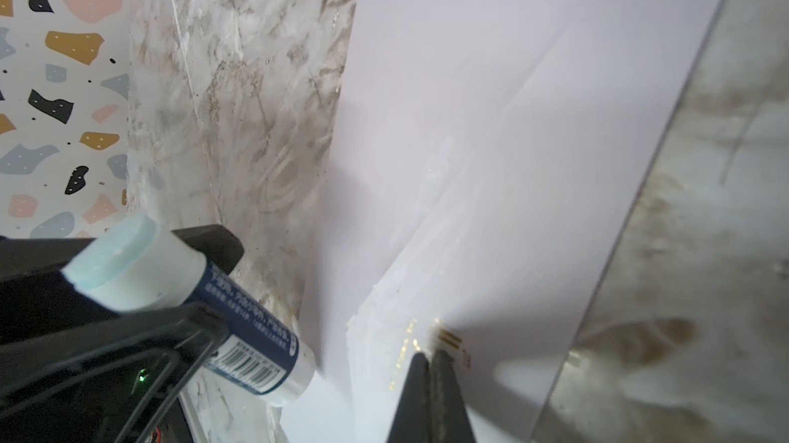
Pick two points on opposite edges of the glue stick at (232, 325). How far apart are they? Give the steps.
Real size: about 9.0 cm
Edges: (92, 242), (313, 373)
Size in pixels = sqrt((313 - 92)^2 + (373 - 242)^2) = 257 px
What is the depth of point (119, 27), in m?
0.480
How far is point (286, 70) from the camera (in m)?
0.170
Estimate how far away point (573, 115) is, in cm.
8.0
